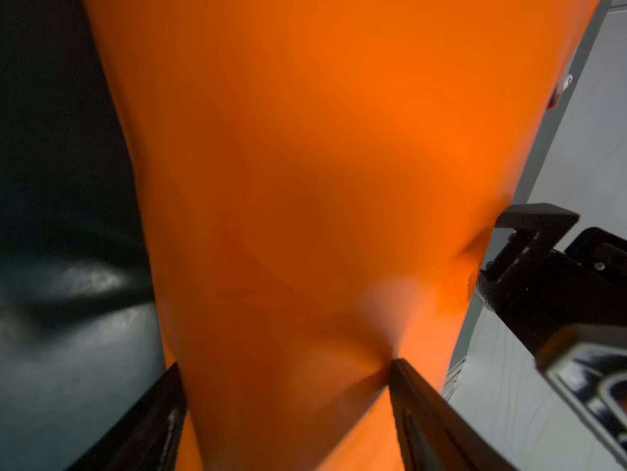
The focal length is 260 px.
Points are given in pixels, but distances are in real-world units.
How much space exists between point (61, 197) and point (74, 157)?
0.01m

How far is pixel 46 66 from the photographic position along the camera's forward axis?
63mm

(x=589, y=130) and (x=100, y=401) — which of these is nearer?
(x=100, y=401)

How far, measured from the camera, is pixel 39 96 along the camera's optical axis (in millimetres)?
64

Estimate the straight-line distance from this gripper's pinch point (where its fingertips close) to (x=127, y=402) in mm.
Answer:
78

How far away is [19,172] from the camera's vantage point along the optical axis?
0.07 meters

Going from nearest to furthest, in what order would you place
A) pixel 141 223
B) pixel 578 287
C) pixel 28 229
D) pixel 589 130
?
pixel 28 229, pixel 141 223, pixel 578 287, pixel 589 130

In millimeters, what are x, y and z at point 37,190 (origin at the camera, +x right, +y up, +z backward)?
(-82, 12, -70)

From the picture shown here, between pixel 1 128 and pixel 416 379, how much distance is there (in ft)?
0.44

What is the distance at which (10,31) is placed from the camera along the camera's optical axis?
0.06 metres

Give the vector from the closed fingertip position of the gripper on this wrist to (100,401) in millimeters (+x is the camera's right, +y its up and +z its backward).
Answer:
(-79, -16, -8)

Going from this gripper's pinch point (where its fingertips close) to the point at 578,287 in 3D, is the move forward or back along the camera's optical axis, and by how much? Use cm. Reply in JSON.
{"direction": "forward", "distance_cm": 5.9}

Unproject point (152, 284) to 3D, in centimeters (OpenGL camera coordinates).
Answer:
(-6.6, -1.8, -10.1)

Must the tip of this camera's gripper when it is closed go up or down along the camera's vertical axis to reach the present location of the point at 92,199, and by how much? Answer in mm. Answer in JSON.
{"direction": "up", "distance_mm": 59}

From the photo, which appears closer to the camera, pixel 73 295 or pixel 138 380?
pixel 73 295

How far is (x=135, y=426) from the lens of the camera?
2.45 inches

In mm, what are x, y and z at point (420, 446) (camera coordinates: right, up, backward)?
(31, -58, -83)

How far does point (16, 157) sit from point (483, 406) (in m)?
0.85

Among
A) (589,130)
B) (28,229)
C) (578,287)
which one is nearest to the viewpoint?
(28,229)

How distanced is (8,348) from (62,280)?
0.03 metres

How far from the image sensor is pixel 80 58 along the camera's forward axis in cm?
6.7

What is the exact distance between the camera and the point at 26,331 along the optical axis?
0.258ft

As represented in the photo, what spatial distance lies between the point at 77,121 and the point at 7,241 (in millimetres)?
39

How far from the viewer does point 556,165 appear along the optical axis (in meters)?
0.57

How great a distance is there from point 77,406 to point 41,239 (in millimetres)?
67

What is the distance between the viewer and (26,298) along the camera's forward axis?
7.6 cm

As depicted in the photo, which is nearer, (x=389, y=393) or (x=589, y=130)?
(x=389, y=393)
